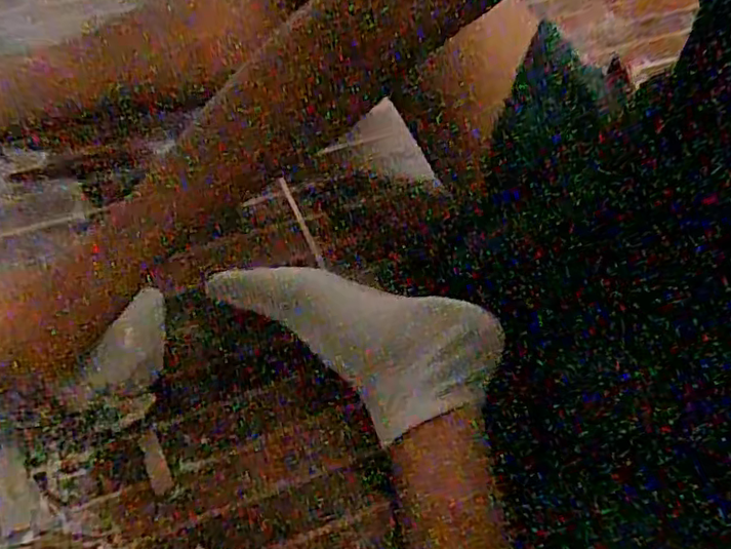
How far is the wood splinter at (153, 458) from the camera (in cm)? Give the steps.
Endpoints: (146, 430), (164, 494)
Real span ≈ 5.1 cm
Apparent span = √((164 − 146)² + (494 − 430)²) = 66 px
Focal length ≈ 620 px
Depth = focal length × real span ÷ apparent span = 620 × 5.1 ÷ 66 = 47.9 cm
